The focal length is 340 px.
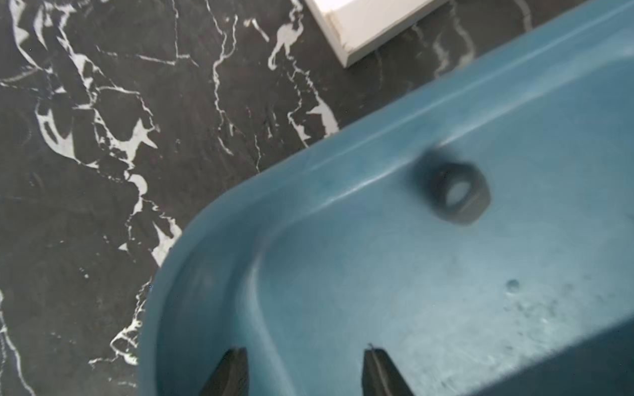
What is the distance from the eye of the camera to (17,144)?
0.508 ft

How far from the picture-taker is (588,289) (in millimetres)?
147

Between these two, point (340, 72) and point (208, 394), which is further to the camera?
point (340, 72)

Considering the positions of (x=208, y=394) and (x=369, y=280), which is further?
(x=369, y=280)

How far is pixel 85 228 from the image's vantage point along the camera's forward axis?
156 mm

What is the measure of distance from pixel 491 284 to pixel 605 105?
8.5cm

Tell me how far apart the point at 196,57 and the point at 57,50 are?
6.7cm

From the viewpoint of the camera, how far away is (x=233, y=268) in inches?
5.69

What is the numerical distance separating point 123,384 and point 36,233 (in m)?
0.078

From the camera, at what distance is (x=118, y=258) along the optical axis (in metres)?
0.156

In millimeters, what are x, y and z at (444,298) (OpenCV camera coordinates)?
(54, 40, 149)

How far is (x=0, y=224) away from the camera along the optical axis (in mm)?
158

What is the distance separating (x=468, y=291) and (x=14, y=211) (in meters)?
0.210

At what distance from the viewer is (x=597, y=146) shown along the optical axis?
14.3cm

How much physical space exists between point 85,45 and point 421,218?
170 mm

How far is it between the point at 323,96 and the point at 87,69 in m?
0.111

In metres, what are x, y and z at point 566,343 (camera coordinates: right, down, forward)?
(0.104, 0.056, 0.148)

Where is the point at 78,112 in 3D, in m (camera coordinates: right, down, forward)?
(-0.112, -0.038, 0.153)

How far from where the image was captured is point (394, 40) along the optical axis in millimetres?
146

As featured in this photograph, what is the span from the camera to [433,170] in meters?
0.146

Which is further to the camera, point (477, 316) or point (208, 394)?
point (477, 316)
